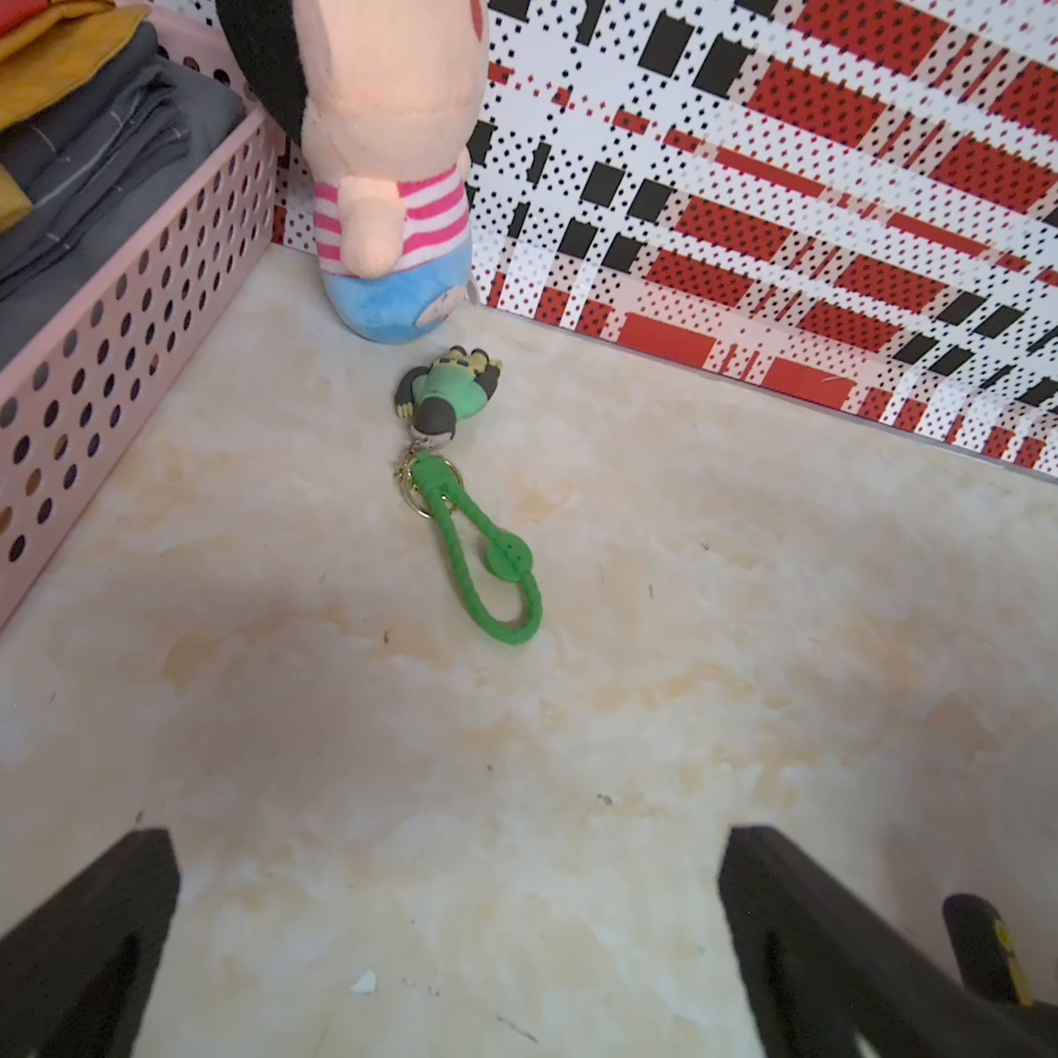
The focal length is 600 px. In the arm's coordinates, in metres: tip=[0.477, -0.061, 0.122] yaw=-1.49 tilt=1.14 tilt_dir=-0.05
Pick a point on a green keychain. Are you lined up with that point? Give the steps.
Green keychain: at (447, 391)
Going straight down, the gripper lands at: (352, 928)
Offset right in the image: about 0.023 m
Offset up in the image: about 0.203 m
Image right, in the arm's axes = (cos(yaw), sin(yaw)) = (cos(-1.49), sin(-1.49)) = (0.081, -0.997)
Image up, in the arm's axes = (-sin(yaw), cos(yaw)) = (0.997, 0.081)
Move = offset right * image right + offset up * image up = 0.023 * (0.081, -0.997) + 0.203 * (0.997, 0.081) = (0.204, -0.006) m
Goal = tip + move = (0.477, -0.061) + (0.204, -0.006) = (0.681, -0.067) m
Distance to move = sqrt(0.204^2 + (-0.006)^2) = 0.204 m
Lined up (within 0.02 m)? 0.204 >= 0.02, so no
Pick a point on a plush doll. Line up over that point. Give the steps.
Plush doll: at (364, 75)
Going straight down, the gripper lands at: (352, 928)
Offset right in the image: about -0.035 m (measured parallel to the ground, though from here the point appears right of the landing spot)
Offset up in the image: about 0.229 m
Image right, in the arm's axes = (cos(yaw), sin(yaw)) = (cos(-1.49), sin(-1.49)) = (0.081, -0.997)
Image up, in the arm's axes = (-sin(yaw), cos(yaw)) = (0.997, 0.081)
Move = offset right * image right + offset up * image up = -0.035 * (0.081, -0.997) + 0.229 * (0.997, 0.081) = (0.225, 0.053) m
Goal = tip + move = (0.477, -0.061) + (0.225, 0.053) = (0.702, -0.008) m
Distance to move = sqrt(0.225^2 + 0.053^2) = 0.231 m
Lined up already (within 0.02 m)? 0.231 >= 0.02, so no
